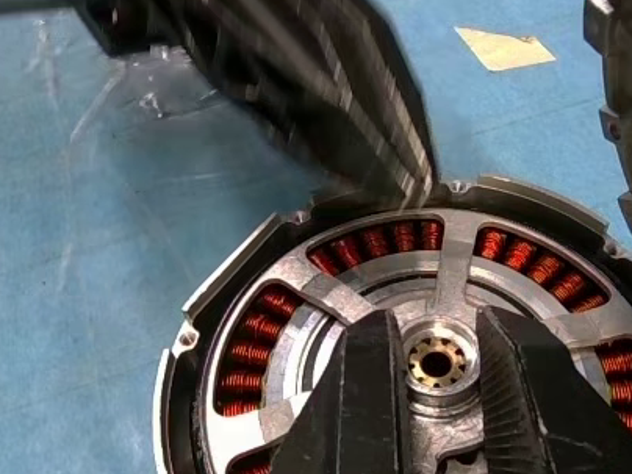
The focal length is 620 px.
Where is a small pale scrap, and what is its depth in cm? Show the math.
Pixel: (501, 52)
Opposite edges: (472, 48), (554, 59)
Span in pixels = √((554 − 472)² + (59 − 48)²) = 83 px
Real span ≈ 2.8 cm
Distance = focal length × real span / span in pixels = 620 × 2.8 / 83 = 20.9 cm
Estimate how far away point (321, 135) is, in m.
0.103
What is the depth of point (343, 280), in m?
0.113
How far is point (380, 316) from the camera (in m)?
0.093
